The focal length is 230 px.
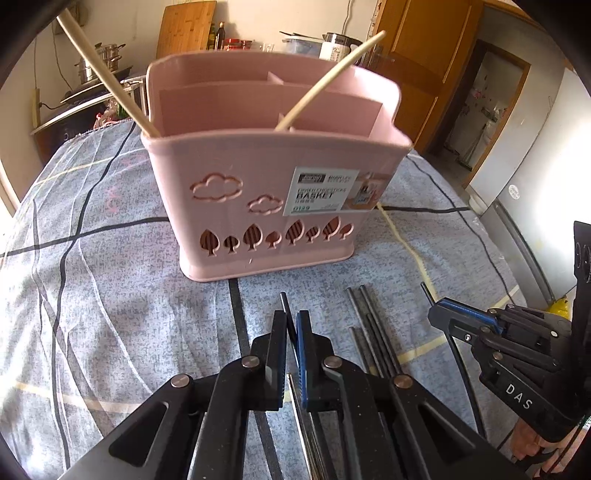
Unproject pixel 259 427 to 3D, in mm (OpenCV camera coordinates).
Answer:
(-20, 99, 106)

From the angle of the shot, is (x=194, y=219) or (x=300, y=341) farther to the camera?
(x=194, y=219)

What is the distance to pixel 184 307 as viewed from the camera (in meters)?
0.139

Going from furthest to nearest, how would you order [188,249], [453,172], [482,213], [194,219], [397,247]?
1. [453,172]
2. [482,213]
3. [397,247]
4. [188,249]
5. [194,219]

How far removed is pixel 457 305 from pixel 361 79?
188mm

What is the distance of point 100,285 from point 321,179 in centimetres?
17.8

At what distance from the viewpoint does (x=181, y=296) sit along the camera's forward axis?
0.143 m

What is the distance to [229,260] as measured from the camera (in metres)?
0.153

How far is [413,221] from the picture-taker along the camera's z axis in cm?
23.9

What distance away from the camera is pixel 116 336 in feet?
0.376

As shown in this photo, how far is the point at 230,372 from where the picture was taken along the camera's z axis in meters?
0.068

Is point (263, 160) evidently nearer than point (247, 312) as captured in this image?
Yes

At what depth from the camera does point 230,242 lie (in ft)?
0.466

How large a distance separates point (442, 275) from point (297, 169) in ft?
0.616

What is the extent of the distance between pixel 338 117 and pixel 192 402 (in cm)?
16.7

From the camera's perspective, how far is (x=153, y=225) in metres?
0.171

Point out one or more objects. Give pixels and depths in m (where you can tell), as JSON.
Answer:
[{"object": "steamer pot", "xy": [109, 57]}, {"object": "pink divided chopstick basket", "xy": [265, 192], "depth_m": 0.112}]

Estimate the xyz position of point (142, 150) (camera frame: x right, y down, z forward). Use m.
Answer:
(-0.206, -0.149, 0.236)
